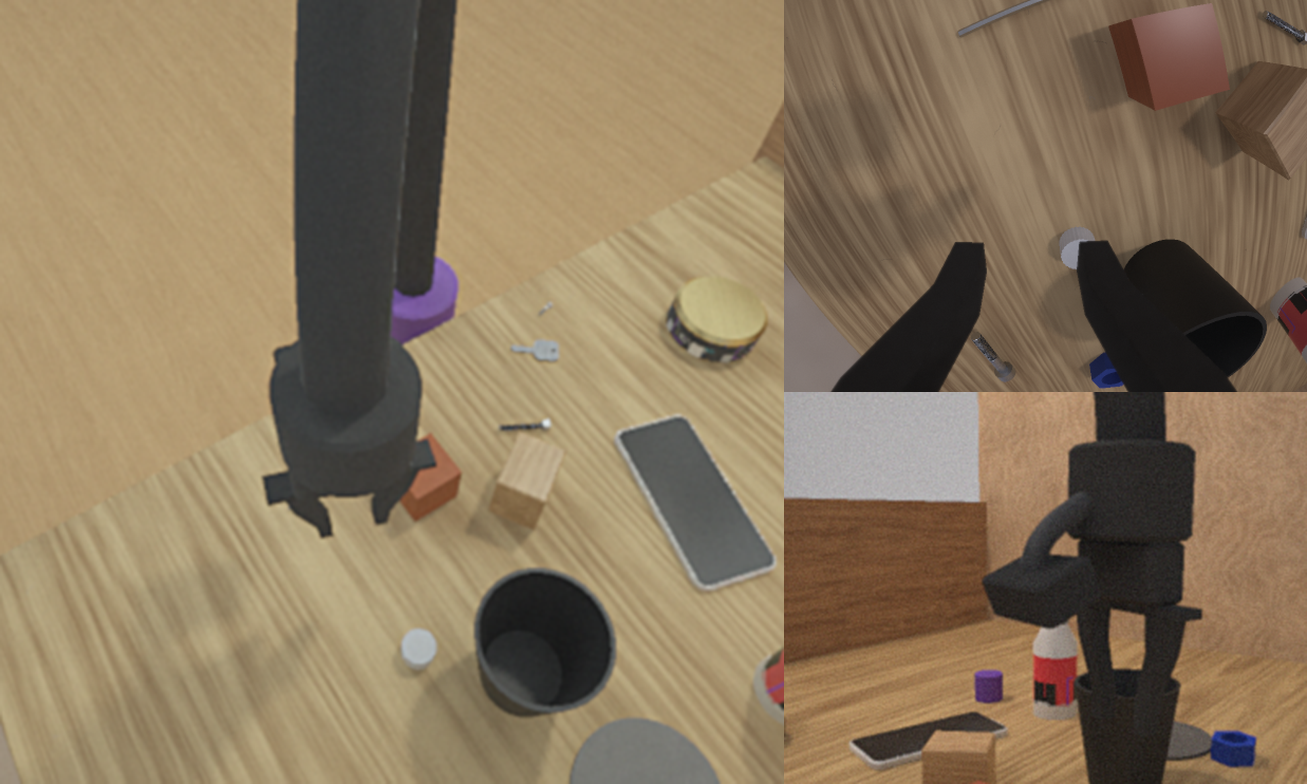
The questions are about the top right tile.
- Is my end effector aligned on the cap at 1072,244 inside 5 cm?
- nope
- Is my end effector aligned on the driver bit at 1020,7 inside 3.4 cm?
- nope
- Shift the hand to face the nut at 1102,369: how much over and up or down? [centimetres]
- right 6.7 cm, down 20.4 cm
- In the approach direction, what's the distance between the fingertips and the block at 1171,56? [centimetres]
- 6.1 cm
